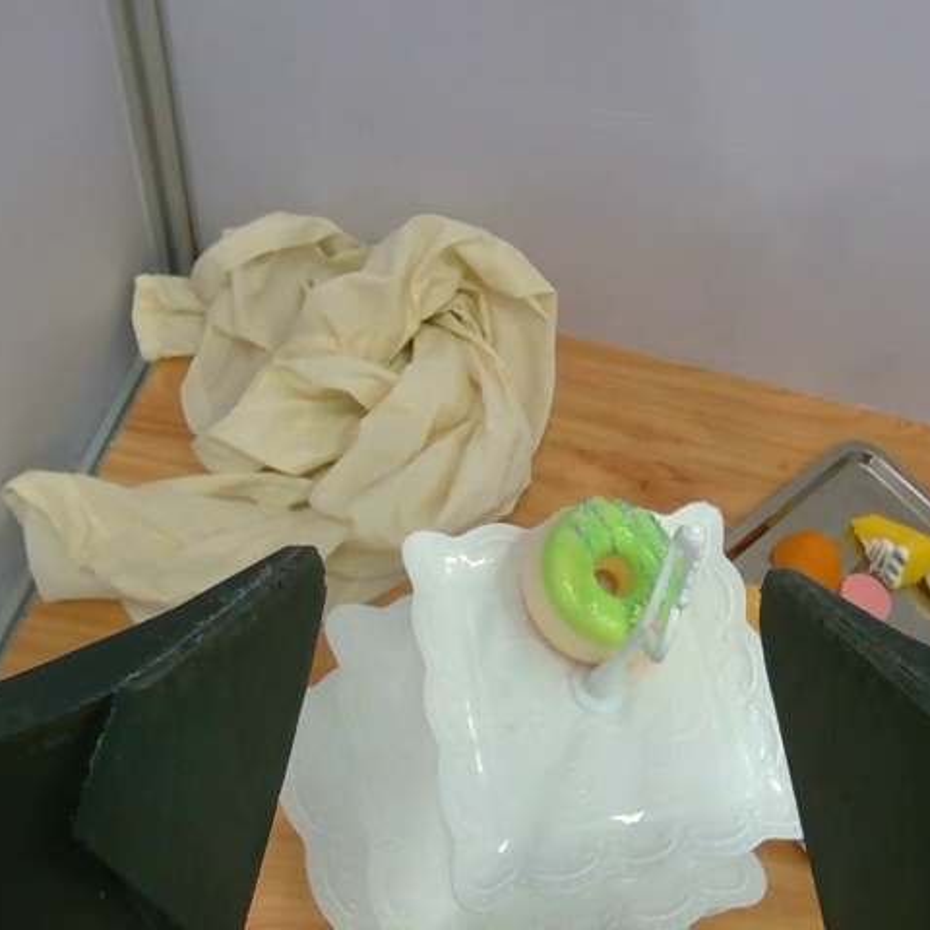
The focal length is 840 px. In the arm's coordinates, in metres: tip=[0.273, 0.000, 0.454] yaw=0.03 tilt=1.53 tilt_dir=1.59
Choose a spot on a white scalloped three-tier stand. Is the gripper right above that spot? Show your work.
White scalloped three-tier stand: at (526, 789)
Going straight down, the gripper lands at: (435, 836)
Offset right in the picture ~ 0.032 m
Offset up in the picture ~ 0.020 m
Picture right, in the arm's axes = (cos(yaw), sin(yaw)) = (cos(0.03), sin(0.03)) = (1.000, 0.030)
Picture up, in the arm's axes = (-sin(yaw), cos(yaw)) = (-0.030, 1.000)
Move = offset right * picture right + offset up * picture up = 0.032 * (1.000, 0.030) + 0.020 * (-0.030, 1.000) = (0.031, 0.021) m
Goal = tip + move = (0.273, 0.000) + (0.031, 0.021) = (0.304, 0.021) m
Length of the move = sqrt(0.031**2 + 0.021**2) = 0.037 m
Lined up (within 0.02 m)? 0.037 >= 0.02, so no
